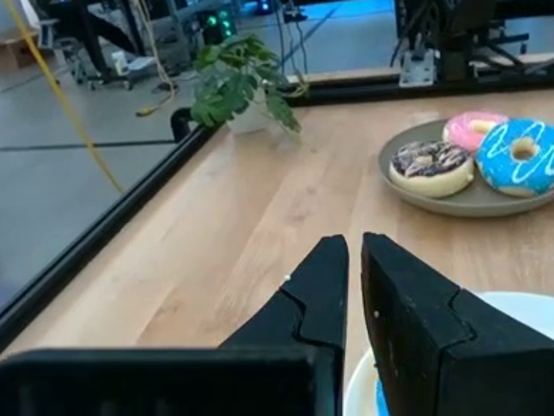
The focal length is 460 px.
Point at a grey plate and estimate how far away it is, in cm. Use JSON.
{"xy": [478, 202], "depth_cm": 42.6}
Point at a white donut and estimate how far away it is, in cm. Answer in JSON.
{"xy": [431, 169], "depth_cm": 45.0}
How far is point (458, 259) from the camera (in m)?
0.377
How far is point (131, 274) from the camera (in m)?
0.436
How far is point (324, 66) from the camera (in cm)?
322.1
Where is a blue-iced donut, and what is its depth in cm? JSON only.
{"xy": [524, 155], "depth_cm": 42.7}
